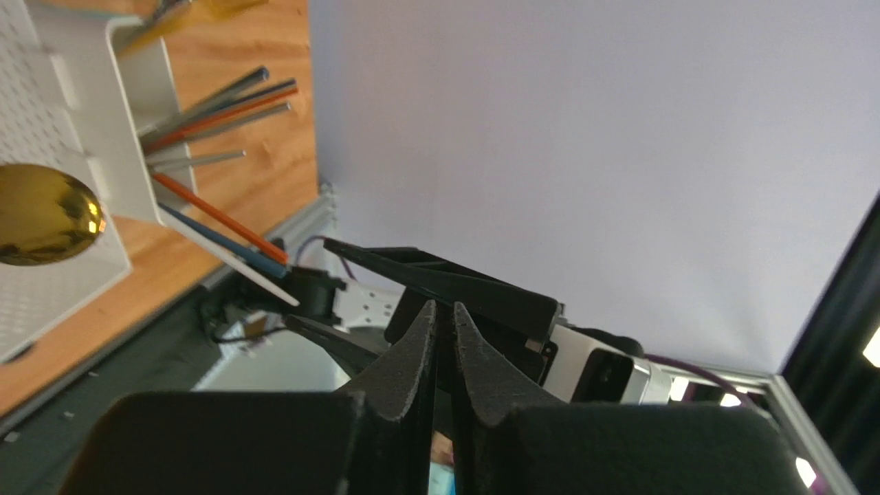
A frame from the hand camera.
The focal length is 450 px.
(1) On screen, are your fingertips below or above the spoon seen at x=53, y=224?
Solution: Below
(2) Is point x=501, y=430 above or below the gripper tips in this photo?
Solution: Below
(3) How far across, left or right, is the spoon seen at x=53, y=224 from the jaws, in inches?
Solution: 6 left
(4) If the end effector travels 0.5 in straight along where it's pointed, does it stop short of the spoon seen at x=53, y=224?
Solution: Yes
